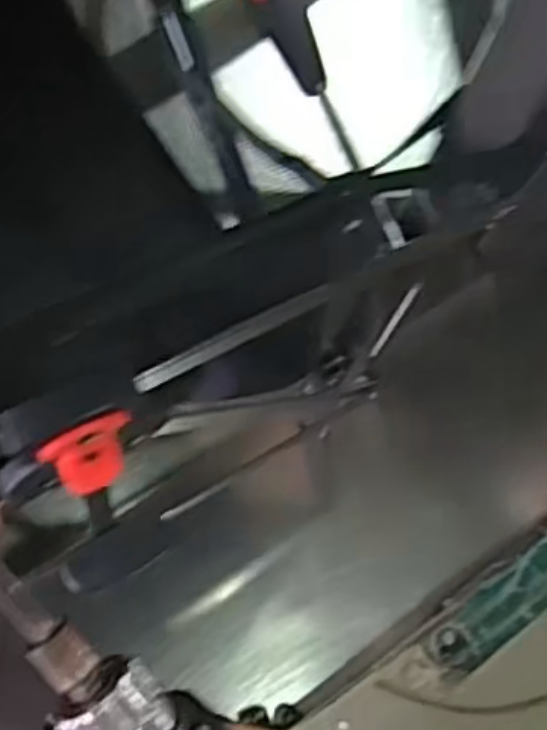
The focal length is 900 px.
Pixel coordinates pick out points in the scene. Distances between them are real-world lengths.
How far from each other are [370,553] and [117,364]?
69.4 centimetres

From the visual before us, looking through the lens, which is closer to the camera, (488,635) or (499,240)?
(488,635)

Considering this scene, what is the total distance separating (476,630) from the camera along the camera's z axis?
0.559 m

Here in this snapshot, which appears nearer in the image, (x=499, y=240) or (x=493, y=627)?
(x=493, y=627)

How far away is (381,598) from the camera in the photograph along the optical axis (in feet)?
3.322

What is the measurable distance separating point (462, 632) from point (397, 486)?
1.524ft

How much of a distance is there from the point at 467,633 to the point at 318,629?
0.460 m

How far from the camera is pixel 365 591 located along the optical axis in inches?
39.88

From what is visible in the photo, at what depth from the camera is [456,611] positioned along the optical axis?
576mm

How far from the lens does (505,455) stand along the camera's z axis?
3.308ft

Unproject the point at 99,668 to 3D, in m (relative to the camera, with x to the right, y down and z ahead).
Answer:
(-0.044, 0.078, 0.222)

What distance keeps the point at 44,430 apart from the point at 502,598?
1.216 ft

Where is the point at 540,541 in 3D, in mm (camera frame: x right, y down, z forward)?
(177, 118, 604)

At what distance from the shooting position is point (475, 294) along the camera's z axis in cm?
81.7

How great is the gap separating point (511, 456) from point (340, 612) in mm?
258

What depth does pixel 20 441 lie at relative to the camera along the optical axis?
30.4 centimetres

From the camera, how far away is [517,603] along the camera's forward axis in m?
0.576

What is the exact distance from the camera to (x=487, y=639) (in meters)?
0.555

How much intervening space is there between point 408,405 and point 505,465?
13.2 cm

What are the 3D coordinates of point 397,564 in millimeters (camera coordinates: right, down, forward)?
(140, 227, 1015)
